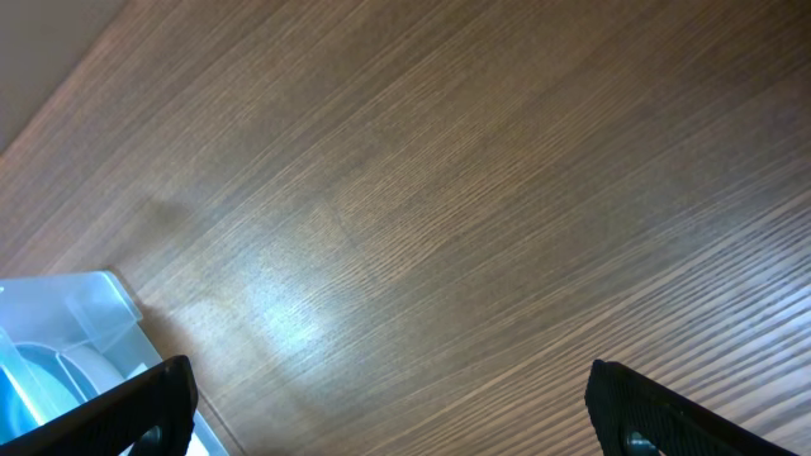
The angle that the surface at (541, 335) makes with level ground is 0°.
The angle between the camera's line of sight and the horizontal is 76°.
